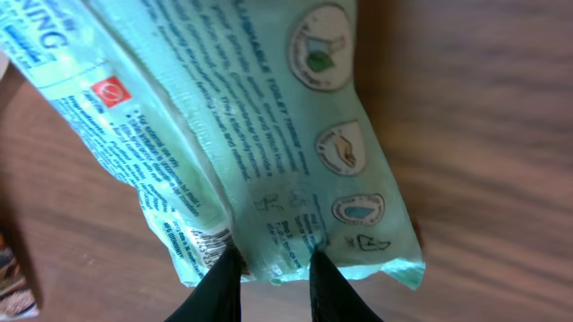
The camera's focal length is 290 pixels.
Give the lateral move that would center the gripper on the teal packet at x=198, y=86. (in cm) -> Roughly 2.1 cm left.
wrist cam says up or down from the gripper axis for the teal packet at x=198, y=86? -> Go up to aim at the teal packet at x=198, y=86.
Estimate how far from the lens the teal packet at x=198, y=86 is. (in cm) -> I'd say 7.1 cm.
